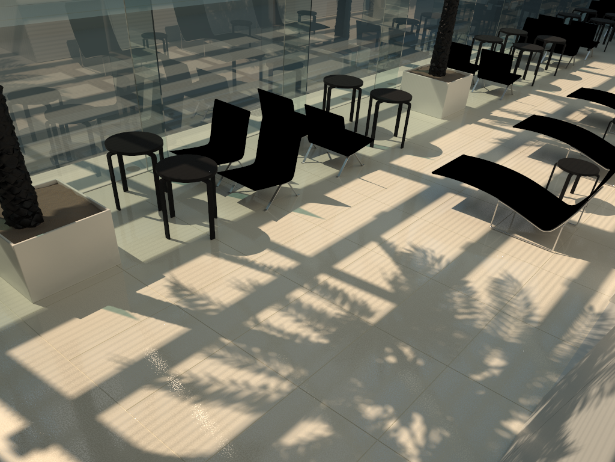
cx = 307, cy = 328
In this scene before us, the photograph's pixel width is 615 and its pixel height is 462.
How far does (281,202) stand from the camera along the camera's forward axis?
7010mm

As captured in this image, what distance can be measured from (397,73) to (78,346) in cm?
862

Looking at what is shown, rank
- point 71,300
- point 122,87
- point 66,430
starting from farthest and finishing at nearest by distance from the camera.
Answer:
1. point 122,87
2. point 71,300
3. point 66,430

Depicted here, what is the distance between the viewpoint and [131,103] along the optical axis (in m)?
6.80

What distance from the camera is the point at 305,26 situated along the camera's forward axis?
7966 millimetres

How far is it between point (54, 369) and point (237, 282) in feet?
6.49

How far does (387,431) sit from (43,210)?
3.98m

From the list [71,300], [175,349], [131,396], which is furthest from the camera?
[71,300]

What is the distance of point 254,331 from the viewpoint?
496 centimetres

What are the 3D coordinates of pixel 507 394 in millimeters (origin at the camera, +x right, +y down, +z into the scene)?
(1732, 569, 4543)

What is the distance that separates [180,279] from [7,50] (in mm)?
2966

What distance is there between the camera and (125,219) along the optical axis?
21.0 feet

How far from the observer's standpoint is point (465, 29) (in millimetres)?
11839

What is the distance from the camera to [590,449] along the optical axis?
1.96 m

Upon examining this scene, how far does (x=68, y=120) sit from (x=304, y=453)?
5025mm

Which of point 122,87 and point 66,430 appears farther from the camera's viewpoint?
point 122,87

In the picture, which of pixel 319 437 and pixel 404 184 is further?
pixel 404 184

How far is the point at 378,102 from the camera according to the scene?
8.25m

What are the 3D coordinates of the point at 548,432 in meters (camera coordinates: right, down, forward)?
(1.38, 0.60, 3.00)

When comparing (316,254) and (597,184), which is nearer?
(316,254)

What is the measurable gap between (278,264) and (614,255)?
13.7 ft

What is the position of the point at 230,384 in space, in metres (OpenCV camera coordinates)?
(-0.65, 0.47, 4.43)

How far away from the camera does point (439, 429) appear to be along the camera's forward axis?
4.19 m
